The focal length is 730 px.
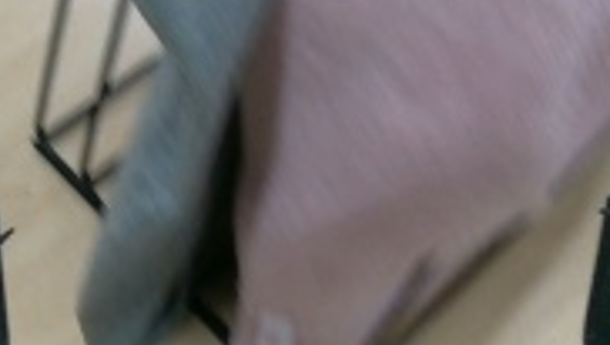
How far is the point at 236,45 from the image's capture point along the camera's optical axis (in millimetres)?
147

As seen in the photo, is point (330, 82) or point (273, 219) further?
point (273, 219)

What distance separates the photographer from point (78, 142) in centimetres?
29.1

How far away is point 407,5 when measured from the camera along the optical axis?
0.456 ft

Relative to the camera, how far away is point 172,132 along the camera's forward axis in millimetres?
164

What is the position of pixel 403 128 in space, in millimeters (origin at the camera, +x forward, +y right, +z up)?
(150, 19, 9)

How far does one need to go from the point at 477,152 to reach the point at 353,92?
27mm

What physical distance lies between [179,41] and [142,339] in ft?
0.412

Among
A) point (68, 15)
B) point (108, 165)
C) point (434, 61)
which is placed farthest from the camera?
point (68, 15)

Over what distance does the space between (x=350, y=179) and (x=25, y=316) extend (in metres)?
0.150

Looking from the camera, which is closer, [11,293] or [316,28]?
[316,28]

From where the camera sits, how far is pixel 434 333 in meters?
0.256

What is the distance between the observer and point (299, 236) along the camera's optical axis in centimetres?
17.6

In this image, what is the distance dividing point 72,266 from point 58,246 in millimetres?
10

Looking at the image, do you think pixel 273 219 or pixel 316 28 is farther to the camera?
pixel 273 219

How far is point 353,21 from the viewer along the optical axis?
0.143m

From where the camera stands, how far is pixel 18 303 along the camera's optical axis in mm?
252

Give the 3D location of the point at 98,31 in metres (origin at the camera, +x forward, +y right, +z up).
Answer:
(0.325, -0.094, 0.064)

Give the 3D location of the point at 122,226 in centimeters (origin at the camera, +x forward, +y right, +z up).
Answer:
(18.2, -4.7, -1.4)

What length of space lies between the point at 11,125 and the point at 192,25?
0.181m

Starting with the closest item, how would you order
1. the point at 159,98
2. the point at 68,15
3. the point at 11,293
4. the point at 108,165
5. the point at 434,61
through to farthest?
the point at 434,61
the point at 159,98
the point at 11,293
the point at 108,165
the point at 68,15

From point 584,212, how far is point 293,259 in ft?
0.485

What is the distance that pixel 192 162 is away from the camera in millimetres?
166
